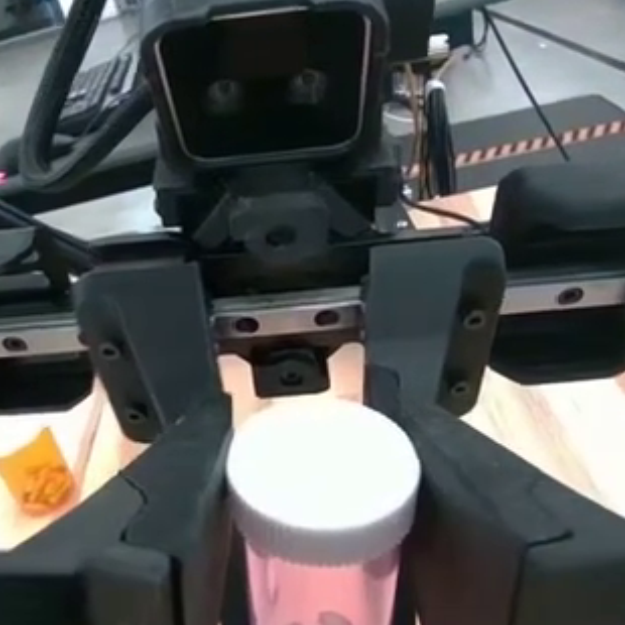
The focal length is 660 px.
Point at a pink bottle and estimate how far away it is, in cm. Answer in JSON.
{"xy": [321, 464], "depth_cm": 8.6}
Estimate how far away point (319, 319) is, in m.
0.168
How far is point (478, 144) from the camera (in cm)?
284.3
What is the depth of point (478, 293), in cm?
14.0
